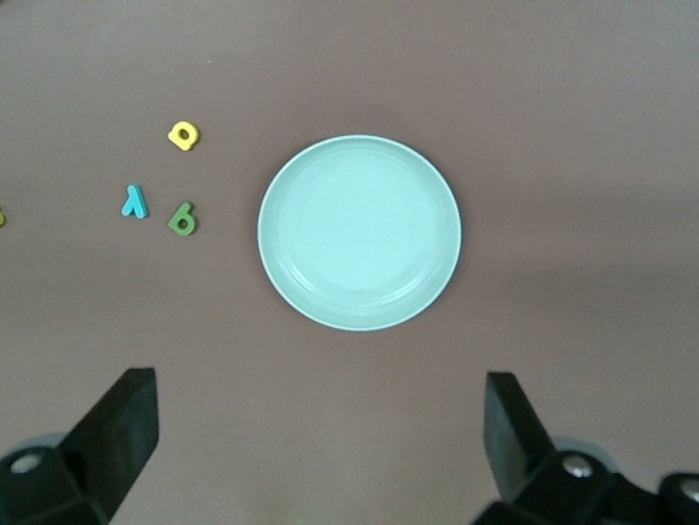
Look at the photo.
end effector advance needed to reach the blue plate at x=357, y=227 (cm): 40.1
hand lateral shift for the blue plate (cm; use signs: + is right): 0.9
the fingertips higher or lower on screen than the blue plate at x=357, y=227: lower
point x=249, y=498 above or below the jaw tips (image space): below
